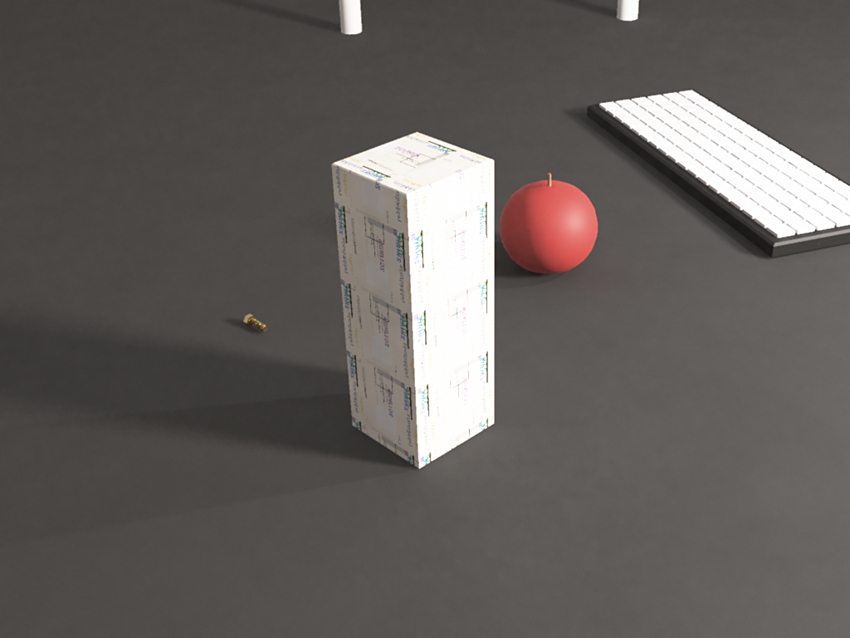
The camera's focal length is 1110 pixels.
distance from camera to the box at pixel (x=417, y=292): 0.632 m.
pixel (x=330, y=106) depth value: 1.265 m.
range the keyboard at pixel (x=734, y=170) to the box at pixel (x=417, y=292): 0.514 m.
